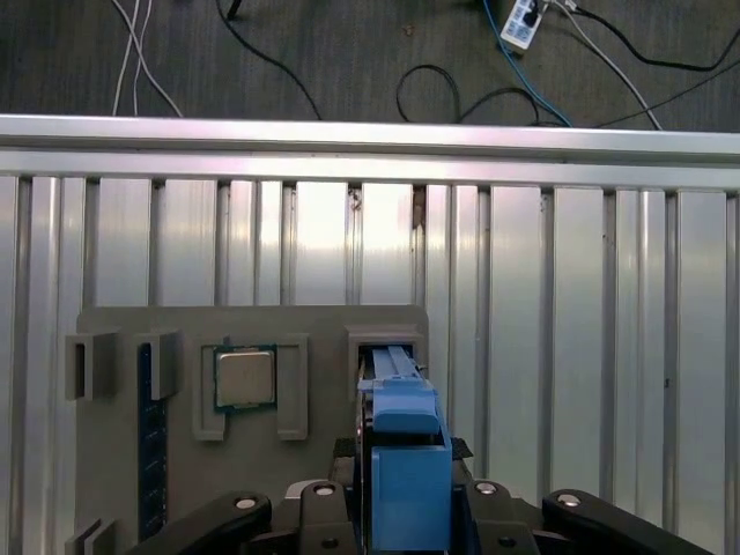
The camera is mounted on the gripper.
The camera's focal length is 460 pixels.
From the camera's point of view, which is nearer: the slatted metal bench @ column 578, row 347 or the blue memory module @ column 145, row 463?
The blue memory module.
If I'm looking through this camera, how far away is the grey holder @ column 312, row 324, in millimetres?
269 mm.
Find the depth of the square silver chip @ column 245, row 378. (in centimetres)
26 cm.
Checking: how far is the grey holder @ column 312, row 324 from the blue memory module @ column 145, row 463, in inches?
5 in.
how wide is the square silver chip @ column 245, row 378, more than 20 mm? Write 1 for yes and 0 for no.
1
